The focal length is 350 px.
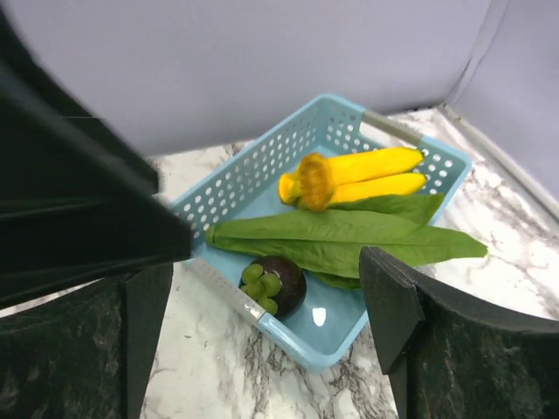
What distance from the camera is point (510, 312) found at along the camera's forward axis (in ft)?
0.25

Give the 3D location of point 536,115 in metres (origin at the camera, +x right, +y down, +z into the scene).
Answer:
(0.355, -0.133, 0.471)

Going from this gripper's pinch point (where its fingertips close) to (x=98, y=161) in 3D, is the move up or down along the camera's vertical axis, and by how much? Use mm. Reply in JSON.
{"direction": "up", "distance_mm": 33}

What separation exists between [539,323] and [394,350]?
5.0 centimetres

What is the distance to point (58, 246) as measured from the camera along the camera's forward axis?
10.1 centimetres

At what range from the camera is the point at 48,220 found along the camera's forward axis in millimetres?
97

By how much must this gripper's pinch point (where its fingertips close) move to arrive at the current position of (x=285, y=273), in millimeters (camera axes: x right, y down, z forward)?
(11, 39, 168)

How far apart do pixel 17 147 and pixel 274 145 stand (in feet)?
1.15

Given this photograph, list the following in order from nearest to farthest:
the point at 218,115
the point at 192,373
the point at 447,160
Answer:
the point at 192,373
the point at 447,160
the point at 218,115

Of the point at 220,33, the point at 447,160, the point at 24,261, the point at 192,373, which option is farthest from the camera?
the point at 220,33

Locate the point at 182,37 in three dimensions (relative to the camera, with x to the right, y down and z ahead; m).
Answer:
(-0.122, -0.215, 0.422)

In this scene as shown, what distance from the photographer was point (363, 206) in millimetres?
360

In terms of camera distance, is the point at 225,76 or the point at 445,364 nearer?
the point at 445,364

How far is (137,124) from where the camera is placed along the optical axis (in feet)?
1.62

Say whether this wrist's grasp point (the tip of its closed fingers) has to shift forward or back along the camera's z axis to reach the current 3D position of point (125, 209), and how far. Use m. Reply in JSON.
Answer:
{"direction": "back", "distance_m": 0.043}

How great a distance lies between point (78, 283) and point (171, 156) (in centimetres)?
42.3

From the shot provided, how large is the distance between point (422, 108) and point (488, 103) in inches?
4.32

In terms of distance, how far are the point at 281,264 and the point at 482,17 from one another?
492mm

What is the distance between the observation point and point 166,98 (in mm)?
476

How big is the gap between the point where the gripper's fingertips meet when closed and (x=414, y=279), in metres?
0.07

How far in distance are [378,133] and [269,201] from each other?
0.17 metres

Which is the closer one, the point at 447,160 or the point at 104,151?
the point at 104,151

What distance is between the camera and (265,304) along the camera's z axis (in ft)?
0.98

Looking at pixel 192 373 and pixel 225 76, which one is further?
pixel 225 76

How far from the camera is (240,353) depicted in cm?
33.0

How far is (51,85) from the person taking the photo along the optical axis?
0.15m

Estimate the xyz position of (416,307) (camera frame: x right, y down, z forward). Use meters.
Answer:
(0.036, 0.025, 0.090)
